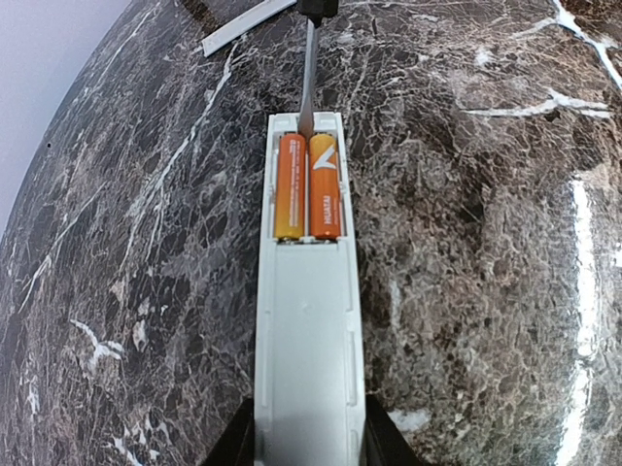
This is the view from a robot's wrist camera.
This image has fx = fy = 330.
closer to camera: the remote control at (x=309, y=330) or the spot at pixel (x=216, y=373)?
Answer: remote control at (x=309, y=330)
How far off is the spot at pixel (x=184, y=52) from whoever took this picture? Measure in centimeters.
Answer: 24.9
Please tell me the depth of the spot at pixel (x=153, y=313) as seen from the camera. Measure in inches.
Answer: 6.2
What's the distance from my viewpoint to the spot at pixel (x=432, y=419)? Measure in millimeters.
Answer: 93
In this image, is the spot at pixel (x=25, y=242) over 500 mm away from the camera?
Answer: No.
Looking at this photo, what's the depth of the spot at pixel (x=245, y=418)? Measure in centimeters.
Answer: 7.7
